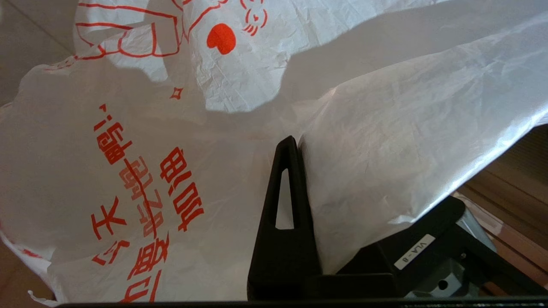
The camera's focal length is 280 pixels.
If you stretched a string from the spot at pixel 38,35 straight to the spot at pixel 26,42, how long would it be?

2.5 centimetres

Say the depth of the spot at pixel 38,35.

51.4 centimetres

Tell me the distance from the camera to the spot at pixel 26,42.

51.0 centimetres

